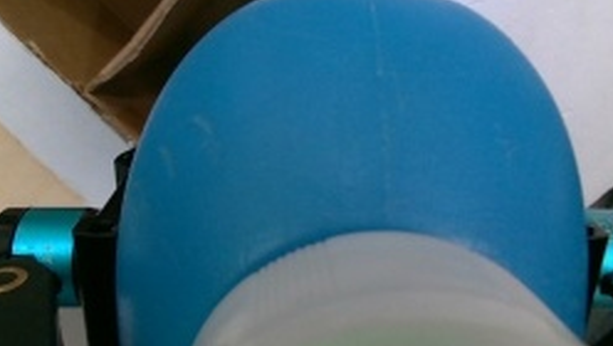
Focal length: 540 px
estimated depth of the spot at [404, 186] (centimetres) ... 8
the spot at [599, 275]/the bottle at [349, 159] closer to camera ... bottle at [349, 159]
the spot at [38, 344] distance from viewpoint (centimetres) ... 7
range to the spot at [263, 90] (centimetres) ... 9
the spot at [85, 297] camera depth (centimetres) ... 10
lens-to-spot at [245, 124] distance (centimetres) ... 8
